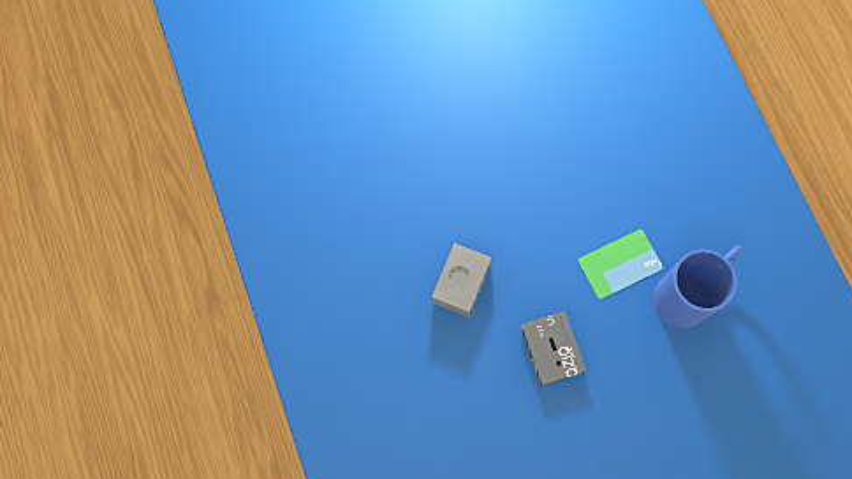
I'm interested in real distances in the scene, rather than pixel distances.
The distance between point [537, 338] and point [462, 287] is 10.3 centimetres.
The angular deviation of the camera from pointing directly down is 15°.
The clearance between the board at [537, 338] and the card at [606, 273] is 4.4 centimetres.
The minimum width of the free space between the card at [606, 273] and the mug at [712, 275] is 0.9 centimetres.
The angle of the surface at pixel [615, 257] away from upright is 90°.
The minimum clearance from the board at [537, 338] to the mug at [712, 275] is 10.3 centimetres.
